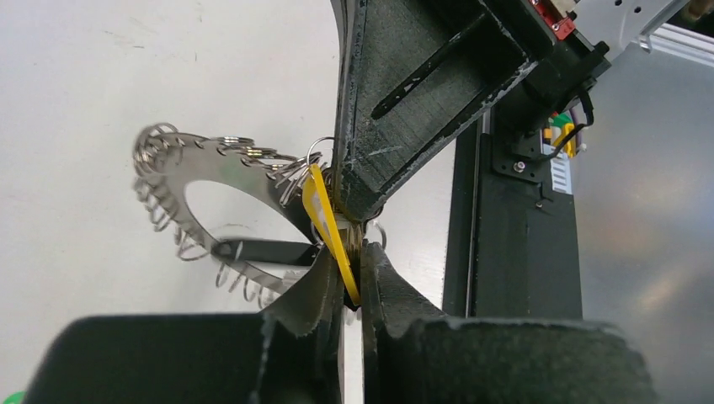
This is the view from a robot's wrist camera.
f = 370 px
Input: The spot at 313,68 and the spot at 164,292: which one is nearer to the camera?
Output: It looks like the spot at 164,292 is nearer.
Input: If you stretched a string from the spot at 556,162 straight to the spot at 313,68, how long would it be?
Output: 0.346m or so.
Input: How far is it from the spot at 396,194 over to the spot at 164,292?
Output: roughly 0.258m
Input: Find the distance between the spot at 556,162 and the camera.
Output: It's roughly 0.485m from the lens.
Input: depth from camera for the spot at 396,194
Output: Maybe 0.427m.
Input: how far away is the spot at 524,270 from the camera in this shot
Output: About 0.416m from the camera.
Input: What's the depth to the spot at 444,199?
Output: 0.435m from the camera.
